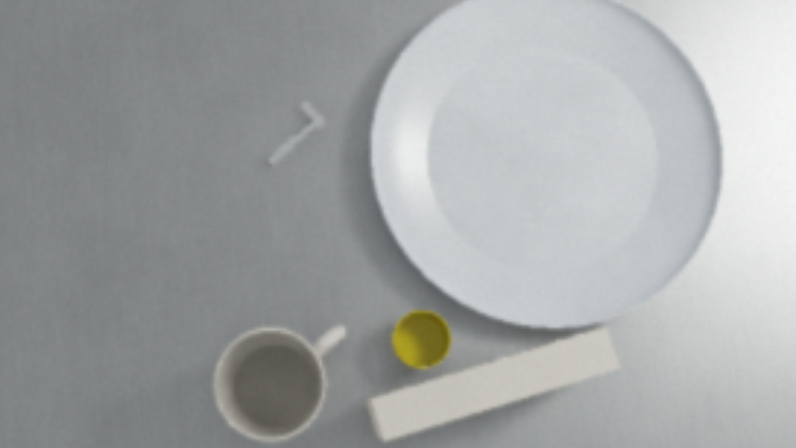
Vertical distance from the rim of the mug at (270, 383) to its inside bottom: 95 mm
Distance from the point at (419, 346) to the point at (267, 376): 120 mm
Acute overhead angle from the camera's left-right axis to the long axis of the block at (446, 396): 18 deg
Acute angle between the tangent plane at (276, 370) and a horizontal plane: 0 deg
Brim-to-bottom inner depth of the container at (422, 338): 25 mm
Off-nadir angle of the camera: 10 deg
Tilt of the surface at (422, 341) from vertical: 89 deg
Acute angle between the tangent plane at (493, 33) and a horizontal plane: 19 deg
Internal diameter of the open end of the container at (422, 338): 42 mm
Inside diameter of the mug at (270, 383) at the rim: 73 mm
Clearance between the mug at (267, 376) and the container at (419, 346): 39 mm
